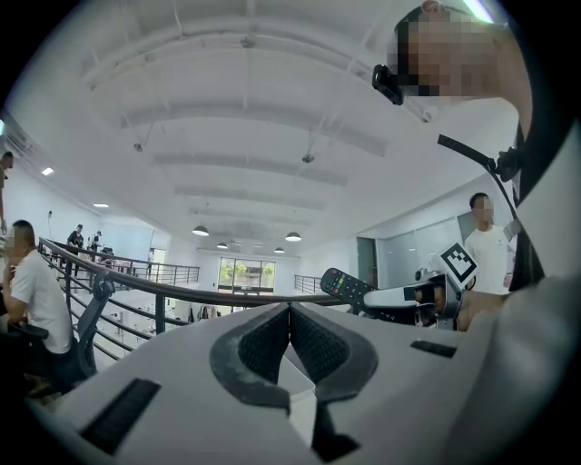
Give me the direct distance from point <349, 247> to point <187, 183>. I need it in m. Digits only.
5.94
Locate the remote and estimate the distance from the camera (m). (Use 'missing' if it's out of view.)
<345, 284>, 0.22 m
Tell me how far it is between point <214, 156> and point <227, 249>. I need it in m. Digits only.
5.52
